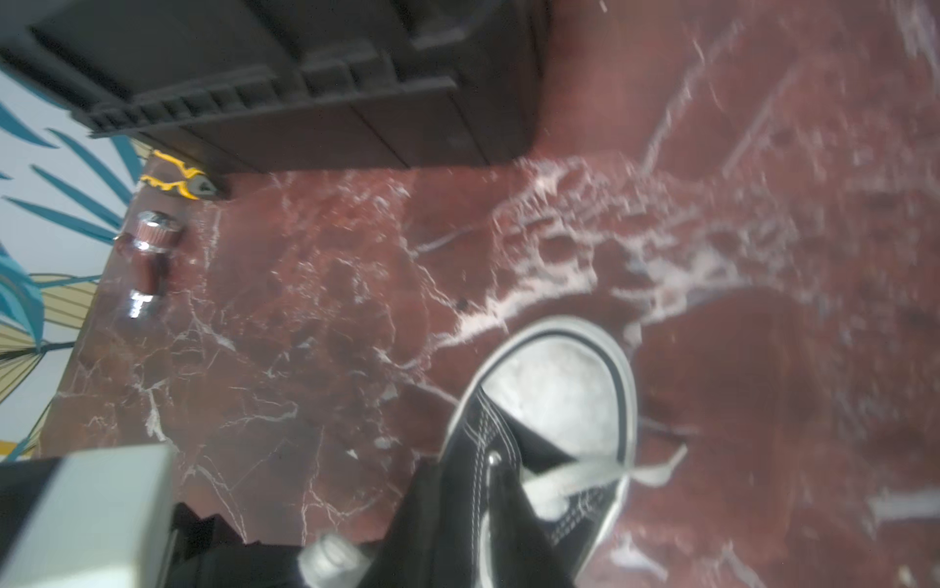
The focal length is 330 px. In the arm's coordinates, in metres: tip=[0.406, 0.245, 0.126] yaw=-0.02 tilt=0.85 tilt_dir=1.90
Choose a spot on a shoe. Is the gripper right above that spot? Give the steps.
Shoe: at (543, 423)
Where the gripper would land: (518, 449)
Gap right in the image: about 0.014 m
Gap up in the image: about 0.011 m
Image right, in the arm's axes = (cos(yaw), sin(yaw)) = (cos(-0.02), sin(-0.02)) = (1.000, -0.020)
Image up, in the arm's axes = (-sin(yaw), cos(yaw)) = (0.020, 1.000)
Move = gap right * image right + gap up * image up = 0.014 * (1.000, -0.020) + 0.011 * (0.020, 1.000) = (0.014, 0.011) m
Goal = tip + move = (0.406, 0.245) + (0.014, 0.011) = (0.420, 0.256) m
Length of the move = sqrt(0.014^2 + 0.011^2) = 0.018 m
Lined up (within 0.02 m)? 0.018 < 0.02, so yes
